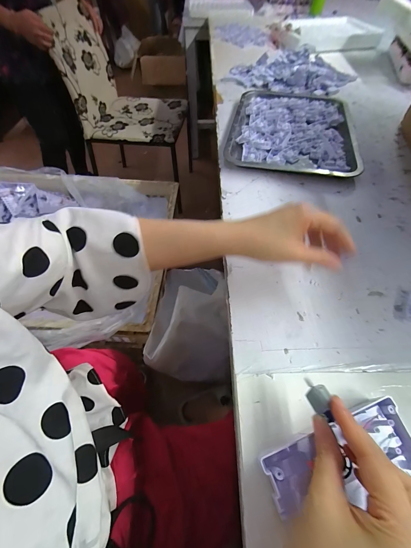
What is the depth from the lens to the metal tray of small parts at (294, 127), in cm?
56.4
